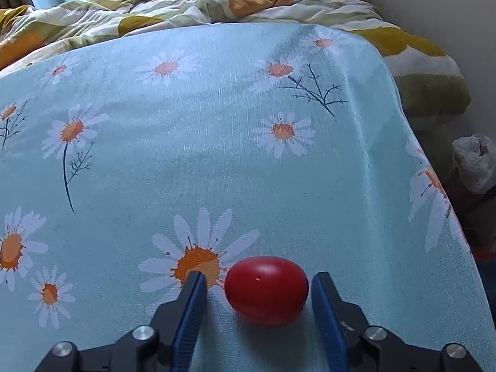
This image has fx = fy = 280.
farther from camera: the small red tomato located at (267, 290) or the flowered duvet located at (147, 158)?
The flowered duvet, it's more distant.
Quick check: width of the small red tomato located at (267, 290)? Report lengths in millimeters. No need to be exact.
Best guess: 34 mm.
